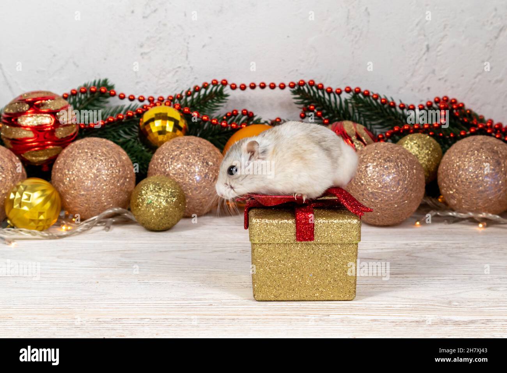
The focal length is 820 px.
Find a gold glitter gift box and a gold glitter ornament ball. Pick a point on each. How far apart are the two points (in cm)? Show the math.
Gold glitter gift box: at (304, 258), depth ≈ 46.0 cm
Gold glitter ornament ball: at (94, 177), depth ≈ 59.9 cm
Difference in the image plane ≈ 15.2 cm
Depth difference = 59.9 - 46.0 = 13.9 cm
Distance = √(difference in the image plane² + depth difference²) = √(15.2² + 13.9²) = 20.6 cm
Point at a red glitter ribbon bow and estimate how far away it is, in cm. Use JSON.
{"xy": [304, 208], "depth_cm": 45.8}
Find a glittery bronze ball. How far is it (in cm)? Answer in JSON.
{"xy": [388, 183], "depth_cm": 58.5}
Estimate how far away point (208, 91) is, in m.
0.71
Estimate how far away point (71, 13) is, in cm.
69.6
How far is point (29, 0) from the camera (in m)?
0.69
